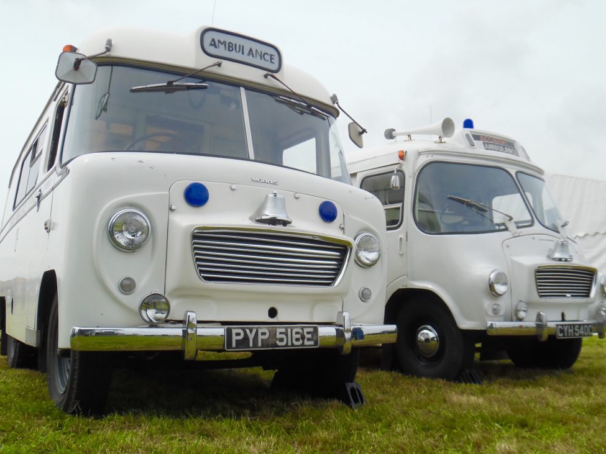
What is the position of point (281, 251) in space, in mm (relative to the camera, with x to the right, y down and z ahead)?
(-139, 154, 4009)

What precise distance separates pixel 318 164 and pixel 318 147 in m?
0.16

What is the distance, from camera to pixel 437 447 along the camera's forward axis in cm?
358

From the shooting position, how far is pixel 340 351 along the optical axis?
4.11 meters

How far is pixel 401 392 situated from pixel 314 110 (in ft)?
8.19

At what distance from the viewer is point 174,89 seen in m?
4.54

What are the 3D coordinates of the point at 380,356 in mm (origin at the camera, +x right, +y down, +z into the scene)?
(1017, 1701, 8229)

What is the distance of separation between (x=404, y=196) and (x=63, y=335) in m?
4.15

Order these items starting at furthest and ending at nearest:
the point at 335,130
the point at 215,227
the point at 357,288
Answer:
1. the point at 335,130
2. the point at 357,288
3. the point at 215,227

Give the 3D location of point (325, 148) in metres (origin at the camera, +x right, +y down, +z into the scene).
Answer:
(0.19, -0.65, 5.25)

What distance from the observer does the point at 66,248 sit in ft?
12.0

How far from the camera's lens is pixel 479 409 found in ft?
14.9

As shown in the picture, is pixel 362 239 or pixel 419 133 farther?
pixel 419 133

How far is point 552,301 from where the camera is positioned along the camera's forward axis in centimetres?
633

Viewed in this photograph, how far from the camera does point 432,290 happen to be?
629 cm

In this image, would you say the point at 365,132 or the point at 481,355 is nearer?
the point at 365,132

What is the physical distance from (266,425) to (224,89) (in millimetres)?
2442

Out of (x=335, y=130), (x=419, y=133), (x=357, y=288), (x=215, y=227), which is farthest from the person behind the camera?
(x=419, y=133)

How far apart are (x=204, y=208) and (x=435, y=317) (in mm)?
3283

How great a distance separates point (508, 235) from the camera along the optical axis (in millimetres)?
6442

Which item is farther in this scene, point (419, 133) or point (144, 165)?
point (419, 133)

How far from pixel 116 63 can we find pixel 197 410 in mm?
2499

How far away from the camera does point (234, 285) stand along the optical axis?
12.5 ft
